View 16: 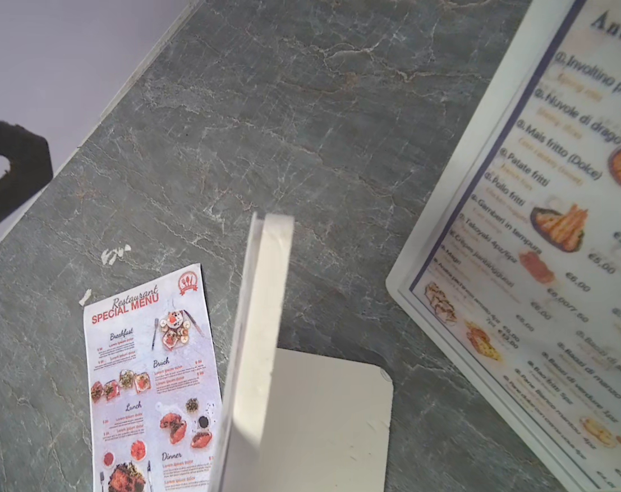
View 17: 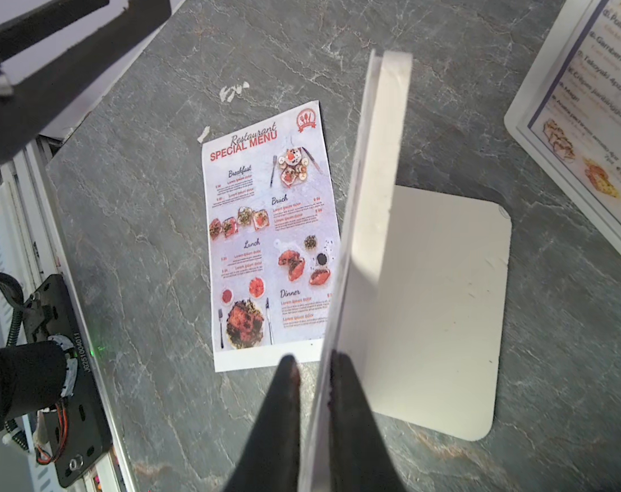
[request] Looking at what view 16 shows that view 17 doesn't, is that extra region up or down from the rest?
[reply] Up.
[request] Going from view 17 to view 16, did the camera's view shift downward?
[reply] No.
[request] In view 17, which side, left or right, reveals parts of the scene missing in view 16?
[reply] Left.
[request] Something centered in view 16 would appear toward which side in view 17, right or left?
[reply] Right.
